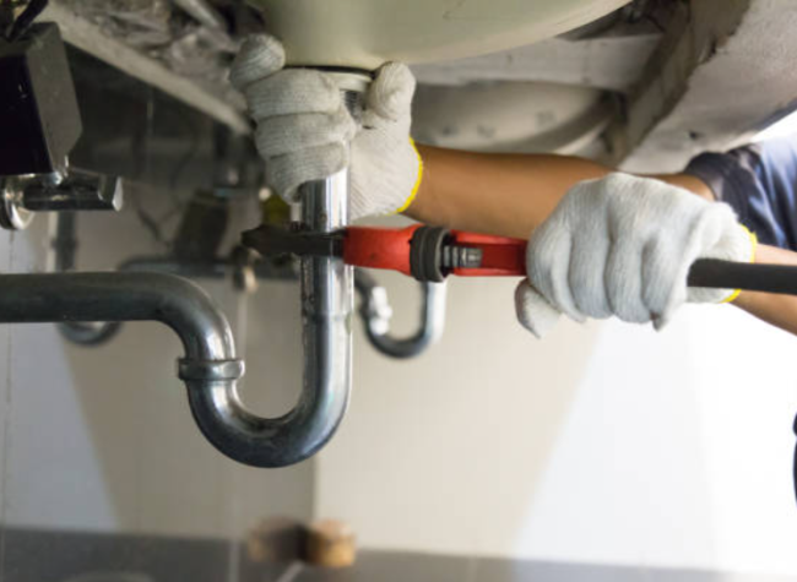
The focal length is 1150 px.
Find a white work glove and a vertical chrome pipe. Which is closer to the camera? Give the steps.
White work glove: at (625, 253), depth ≈ 68.7 cm
Vertical chrome pipe: at (316, 344), depth ≈ 84.0 cm
Comparison: 68.7 < 84.0
Answer: white work glove
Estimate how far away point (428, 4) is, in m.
0.82
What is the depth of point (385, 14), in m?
0.82
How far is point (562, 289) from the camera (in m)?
0.71
